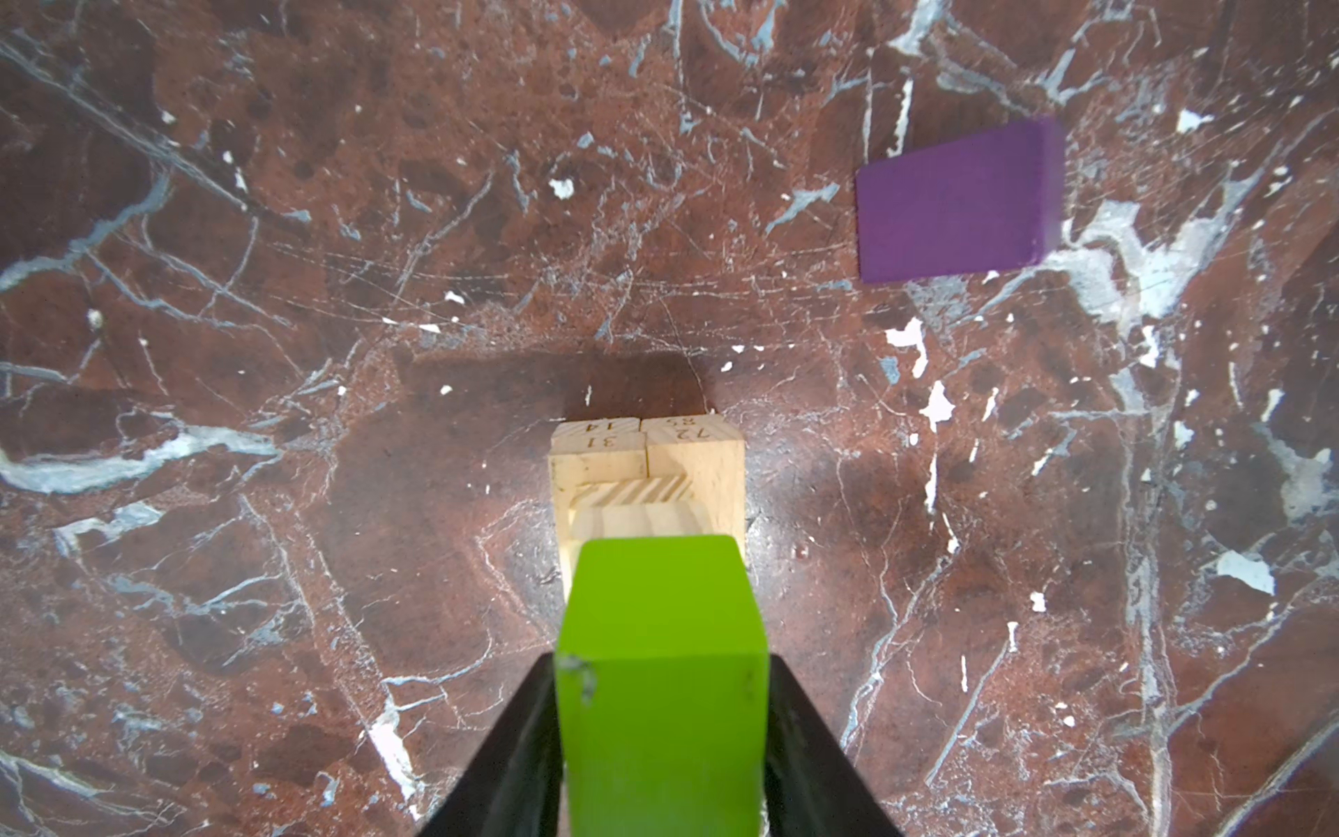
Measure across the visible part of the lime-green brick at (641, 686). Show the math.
Physical size ≈ 2.9 cm
Edges: (556, 686), (767, 686)
Apparent size = 767 − 556 = 211 px
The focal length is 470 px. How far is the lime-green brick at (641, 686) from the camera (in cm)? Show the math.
Distance from the camera = focal length × physical size ÷ apparent size = 470 × 2.9 ÷ 211 = 6.5 cm
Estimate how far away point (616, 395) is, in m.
0.144
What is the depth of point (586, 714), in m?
0.065
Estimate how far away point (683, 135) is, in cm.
12.6
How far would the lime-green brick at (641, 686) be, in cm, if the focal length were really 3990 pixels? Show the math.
Distance from the camera = focal length × physical size ÷ apparent size = 3990 × 2.9 ÷ 211 = 54.8 cm
